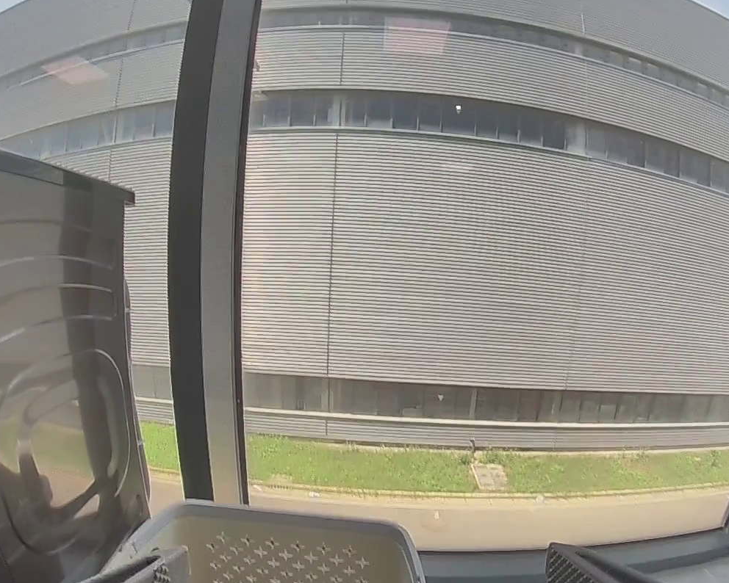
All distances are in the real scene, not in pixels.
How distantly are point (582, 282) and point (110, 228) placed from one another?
2.767 ft

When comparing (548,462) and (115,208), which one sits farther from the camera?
(548,462)

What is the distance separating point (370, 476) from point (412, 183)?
59.9 centimetres

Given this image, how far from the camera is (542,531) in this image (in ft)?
2.423

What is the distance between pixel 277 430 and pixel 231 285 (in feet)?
1.029

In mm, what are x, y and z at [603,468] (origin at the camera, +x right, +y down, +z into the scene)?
(570, 398, 744)

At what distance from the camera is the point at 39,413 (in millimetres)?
377

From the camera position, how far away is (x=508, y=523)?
2.432ft

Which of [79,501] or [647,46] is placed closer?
[79,501]

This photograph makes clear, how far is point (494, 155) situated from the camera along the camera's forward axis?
2.253ft

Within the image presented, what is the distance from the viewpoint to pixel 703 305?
68.1 cm

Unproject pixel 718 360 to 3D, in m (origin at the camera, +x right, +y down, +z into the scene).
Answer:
(0.833, 0.129, 0.686)

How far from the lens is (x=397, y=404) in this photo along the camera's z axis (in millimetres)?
737

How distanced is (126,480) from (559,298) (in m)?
0.877

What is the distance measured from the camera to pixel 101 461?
497 mm

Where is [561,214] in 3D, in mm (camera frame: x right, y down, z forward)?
(370, -156, 680)

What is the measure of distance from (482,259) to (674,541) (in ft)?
3.281

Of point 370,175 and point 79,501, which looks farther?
point 370,175

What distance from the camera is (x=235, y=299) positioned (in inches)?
28.15

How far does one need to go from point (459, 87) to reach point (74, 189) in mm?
654

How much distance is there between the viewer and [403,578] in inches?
16.92
